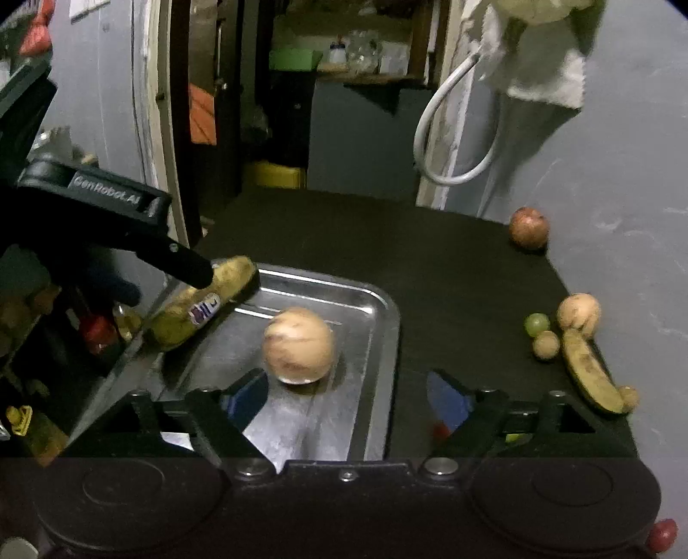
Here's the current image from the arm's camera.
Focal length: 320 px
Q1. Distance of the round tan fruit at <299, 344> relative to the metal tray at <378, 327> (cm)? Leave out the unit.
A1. 9.2

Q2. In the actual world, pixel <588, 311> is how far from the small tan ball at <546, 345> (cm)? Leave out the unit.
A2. 7.3

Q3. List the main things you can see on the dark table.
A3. A tray, bananas, and several round fruits

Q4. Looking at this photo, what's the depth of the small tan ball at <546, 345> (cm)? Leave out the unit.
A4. 25.4

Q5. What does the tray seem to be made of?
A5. It seems to be made of shiny metal.

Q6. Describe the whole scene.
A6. A black gripper reaches over a dark table in a dim, cluttered room with grey walls. A shiny tray holds a banana-shaped item and a round pale fruit, and more fruit sits along the right edge of the table. Behind the table, a doorway opens onto an area with shelves and containers.

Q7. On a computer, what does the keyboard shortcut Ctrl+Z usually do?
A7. Undoes the last action

